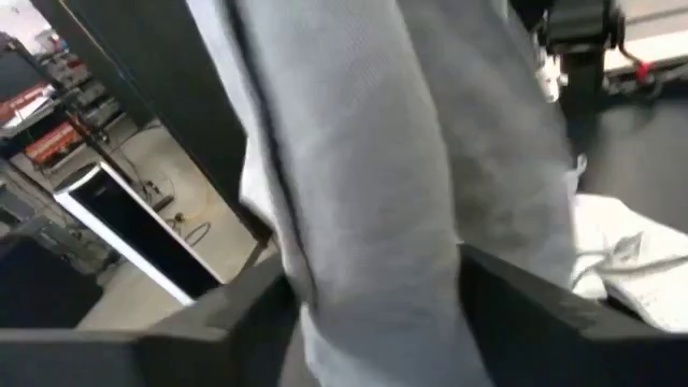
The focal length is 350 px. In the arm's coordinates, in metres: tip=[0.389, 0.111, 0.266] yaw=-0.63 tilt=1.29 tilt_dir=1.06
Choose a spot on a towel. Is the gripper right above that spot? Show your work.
Towel: at (409, 161)
Spot straight below the gripper: (379, 257)
Offset right in the image: about 0.019 m
Offset up in the image: about -0.009 m, after correcting for the viewing angle (in raw pixels, the point is above the landing spot)
Image right, in the arm's axes = (cos(yaw), sin(yaw)) = (cos(-0.63), sin(-0.63)) = (0.808, -0.589)
Image up, in the arm's axes = (-sin(yaw), cos(yaw)) = (0.589, 0.808)
Move = offset right * image right + offset up * image up = 0.019 * (0.808, -0.589) + (-0.009) * (0.589, 0.808) = (0.010, -0.018) m
New position = tip + move = (0.389, 0.111) + (0.010, -0.018) = (0.399, 0.093) m
Distance to move = sqrt(0.010^2 + (-0.018)^2) = 0.021 m
Lined up (within 0.02 m)? 0.021 >= 0.02, so no
